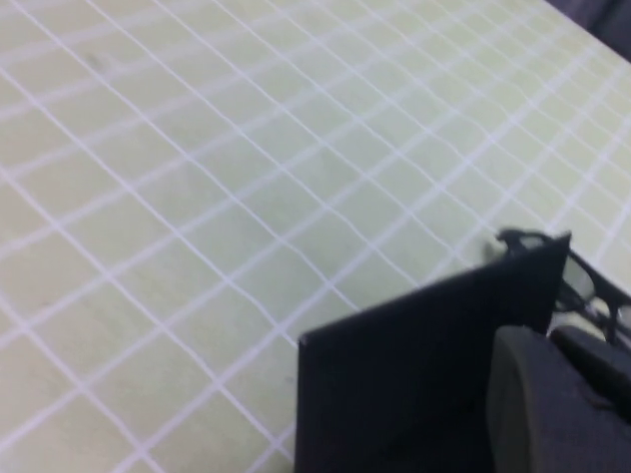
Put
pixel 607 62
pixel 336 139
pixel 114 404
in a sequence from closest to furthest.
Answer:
1. pixel 114 404
2. pixel 336 139
3. pixel 607 62

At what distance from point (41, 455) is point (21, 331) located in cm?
6.3

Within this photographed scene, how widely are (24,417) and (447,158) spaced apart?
368mm

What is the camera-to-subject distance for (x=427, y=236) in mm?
438

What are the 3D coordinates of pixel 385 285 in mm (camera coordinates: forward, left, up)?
(393, -46, -32)

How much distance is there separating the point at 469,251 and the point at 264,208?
0.157 metres

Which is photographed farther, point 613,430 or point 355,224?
point 355,224

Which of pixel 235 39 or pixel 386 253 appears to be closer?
pixel 386 253

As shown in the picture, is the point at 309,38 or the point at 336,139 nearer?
the point at 336,139

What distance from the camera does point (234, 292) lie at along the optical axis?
1.133 ft

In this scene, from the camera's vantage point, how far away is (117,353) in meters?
0.298

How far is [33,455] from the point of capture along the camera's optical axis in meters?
0.258

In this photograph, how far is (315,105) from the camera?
48.6cm

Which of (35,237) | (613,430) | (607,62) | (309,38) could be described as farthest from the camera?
(607,62)

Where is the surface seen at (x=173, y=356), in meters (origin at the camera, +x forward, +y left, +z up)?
(0.303, 0.072, -0.061)

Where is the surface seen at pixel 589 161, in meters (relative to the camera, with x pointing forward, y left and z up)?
(0.583, -0.262, 0.072)

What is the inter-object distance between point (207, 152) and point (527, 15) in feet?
1.698

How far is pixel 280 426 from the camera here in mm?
297

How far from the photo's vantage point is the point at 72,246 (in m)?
0.330

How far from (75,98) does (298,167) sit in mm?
154

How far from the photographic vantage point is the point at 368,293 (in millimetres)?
382

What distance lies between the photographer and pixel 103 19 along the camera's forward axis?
45.8cm

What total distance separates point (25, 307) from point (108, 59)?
0.209 meters
